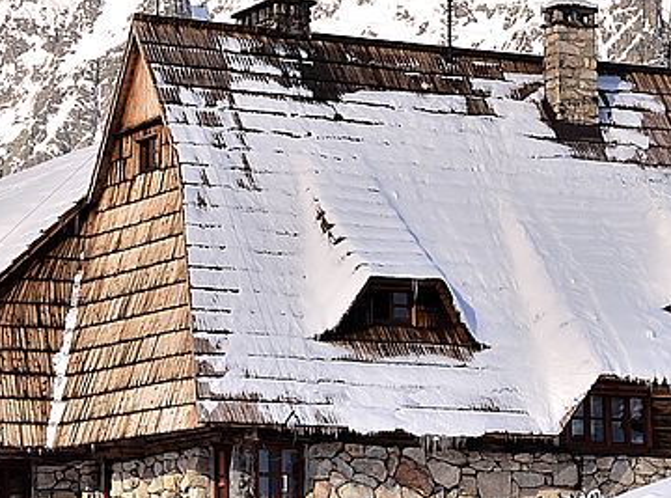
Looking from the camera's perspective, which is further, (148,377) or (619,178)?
(619,178)

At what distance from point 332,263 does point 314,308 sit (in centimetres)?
75

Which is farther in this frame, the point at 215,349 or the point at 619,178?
the point at 619,178

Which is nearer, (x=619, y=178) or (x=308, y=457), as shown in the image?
(x=308, y=457)

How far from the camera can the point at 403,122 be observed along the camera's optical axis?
35.8 metres

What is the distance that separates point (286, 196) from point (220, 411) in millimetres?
4381

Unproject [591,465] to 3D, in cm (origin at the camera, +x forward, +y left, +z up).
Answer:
(3307, -339, -286)

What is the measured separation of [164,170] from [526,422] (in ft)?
19.3

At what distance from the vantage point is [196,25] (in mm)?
34780

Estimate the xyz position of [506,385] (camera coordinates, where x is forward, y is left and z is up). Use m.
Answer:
(32.47, -2.21, -1.77)

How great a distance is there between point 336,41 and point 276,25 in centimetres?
164

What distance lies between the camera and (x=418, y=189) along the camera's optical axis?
34818 mm

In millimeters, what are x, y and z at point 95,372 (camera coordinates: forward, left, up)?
(32558, 3139, -1612)

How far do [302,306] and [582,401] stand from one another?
3.94 meters

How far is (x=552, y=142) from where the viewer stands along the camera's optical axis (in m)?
37.1

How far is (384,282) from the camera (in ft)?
106

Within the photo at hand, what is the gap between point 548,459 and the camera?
32640 mm

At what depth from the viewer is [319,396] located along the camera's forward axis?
30817 millimetres

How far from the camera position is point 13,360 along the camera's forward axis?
3286 cm

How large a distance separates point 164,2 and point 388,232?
62.3ft

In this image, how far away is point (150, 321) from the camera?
32.0m
